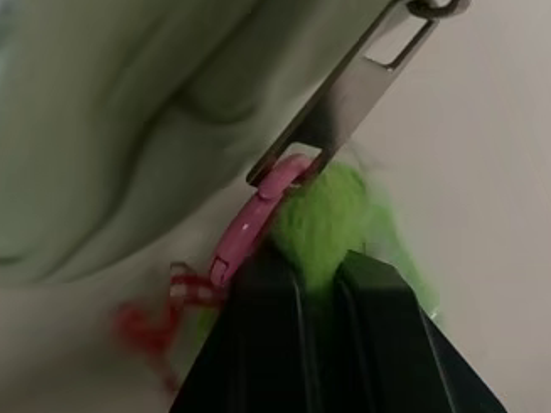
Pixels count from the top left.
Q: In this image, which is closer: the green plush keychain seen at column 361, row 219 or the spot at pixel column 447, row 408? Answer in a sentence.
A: I'd say the spot at pixel column 447, row 408.
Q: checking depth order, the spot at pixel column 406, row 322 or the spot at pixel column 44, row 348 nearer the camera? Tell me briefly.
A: Going with the spot at pixel column 406, row 322.
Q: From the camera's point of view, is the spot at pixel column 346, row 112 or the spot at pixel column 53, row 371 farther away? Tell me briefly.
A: the spot at pixel column 53, row 371
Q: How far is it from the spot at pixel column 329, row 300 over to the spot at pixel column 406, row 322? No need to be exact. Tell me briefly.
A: Roughly 0.01 meters.
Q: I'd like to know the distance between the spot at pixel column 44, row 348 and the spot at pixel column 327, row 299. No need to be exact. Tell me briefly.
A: About 0.06 meters, straight-line.
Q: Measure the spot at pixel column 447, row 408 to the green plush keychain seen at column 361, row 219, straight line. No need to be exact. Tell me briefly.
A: Just about 0.03 meters.
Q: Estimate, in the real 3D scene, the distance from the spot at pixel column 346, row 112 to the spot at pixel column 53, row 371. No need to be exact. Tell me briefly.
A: Just about 0.07 meters.
